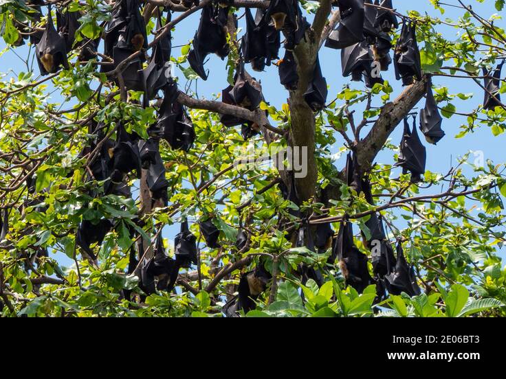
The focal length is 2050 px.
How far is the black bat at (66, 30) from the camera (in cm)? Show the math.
Endpoints: (68, 10), (67, 50)
Real span ≈ 32.8 cm
Apparent span = √((68 − 67)² + (50 − 10)²) = 40 px
Depth = focal length × real span ÷ apparent span = 2050 × 32.8 ÷ 40 = 1681.0 cm
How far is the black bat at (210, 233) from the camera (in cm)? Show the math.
Endpoints: (203, 218), (218, 247)
Real span ≈ 28.6 cm
Apparent span = √((218 − 203)² + (247 − 218)²) = 33 px
Depth = focal length × real span ÷ apparent span = 2050 × 28.6 ÷ 33 = 1776.7 cm
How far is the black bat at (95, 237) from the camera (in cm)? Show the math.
Endpoints: (107, 218), (85, 255)
Real span ≈ 31.8 cm
Apparent span = √((107 − 85)² + (255 − 218)²) = 43 px
Depth = focal length × real span ÷ apparent span = 2050 × 31.8 ÷ 43 = 1516.0 cm
